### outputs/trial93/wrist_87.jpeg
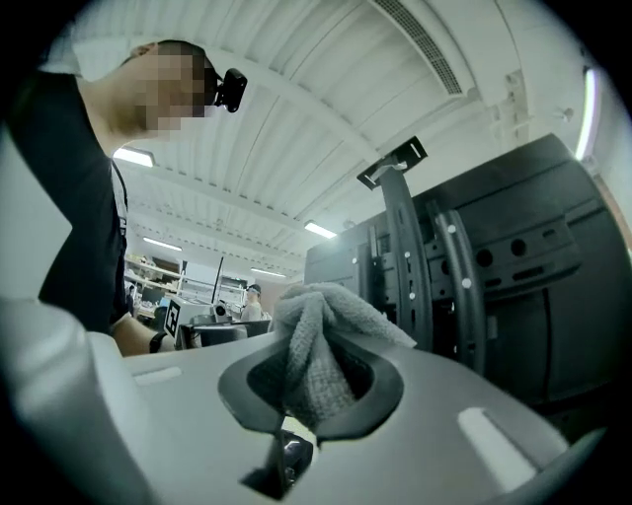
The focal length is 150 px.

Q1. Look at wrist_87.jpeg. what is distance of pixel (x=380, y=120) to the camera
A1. 1.06m

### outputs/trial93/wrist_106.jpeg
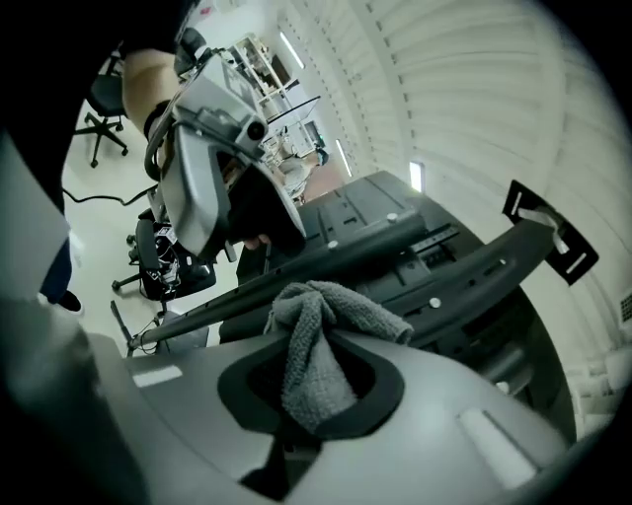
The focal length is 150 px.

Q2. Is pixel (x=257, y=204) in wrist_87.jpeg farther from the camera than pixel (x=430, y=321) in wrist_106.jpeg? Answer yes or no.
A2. yes

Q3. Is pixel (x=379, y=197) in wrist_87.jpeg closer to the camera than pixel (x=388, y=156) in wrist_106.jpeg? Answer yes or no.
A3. yes

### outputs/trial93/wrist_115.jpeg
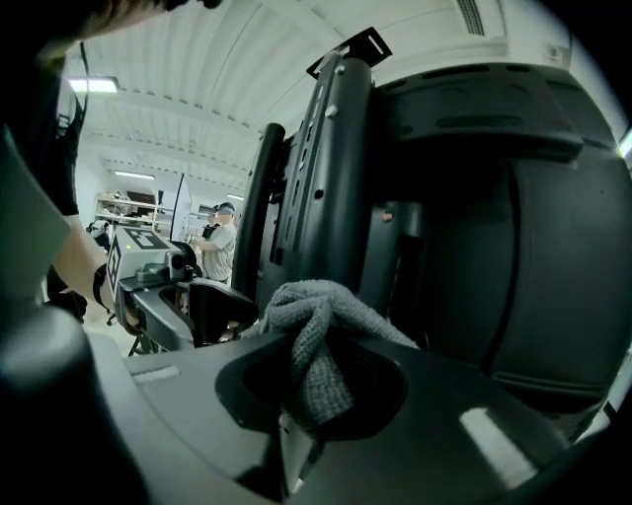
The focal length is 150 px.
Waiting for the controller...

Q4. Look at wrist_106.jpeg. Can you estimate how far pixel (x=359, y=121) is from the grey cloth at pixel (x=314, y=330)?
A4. 3.78m

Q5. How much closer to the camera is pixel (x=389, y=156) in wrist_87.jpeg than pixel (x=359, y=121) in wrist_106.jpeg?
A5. 2.07m

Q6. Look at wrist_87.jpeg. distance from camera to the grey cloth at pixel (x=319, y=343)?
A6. 0.08m

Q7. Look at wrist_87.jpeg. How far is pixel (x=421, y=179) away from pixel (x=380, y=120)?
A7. 0.94m

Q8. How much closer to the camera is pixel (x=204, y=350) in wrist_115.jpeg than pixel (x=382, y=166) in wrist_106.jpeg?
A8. 2.75m

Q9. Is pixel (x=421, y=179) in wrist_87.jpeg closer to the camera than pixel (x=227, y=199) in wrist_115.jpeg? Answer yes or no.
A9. yes

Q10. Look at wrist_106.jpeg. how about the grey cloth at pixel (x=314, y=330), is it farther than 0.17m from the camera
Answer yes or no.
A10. no

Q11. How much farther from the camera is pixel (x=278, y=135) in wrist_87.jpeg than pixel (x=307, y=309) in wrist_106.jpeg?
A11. 1.20m

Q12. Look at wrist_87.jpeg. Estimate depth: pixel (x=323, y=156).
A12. 1.50m

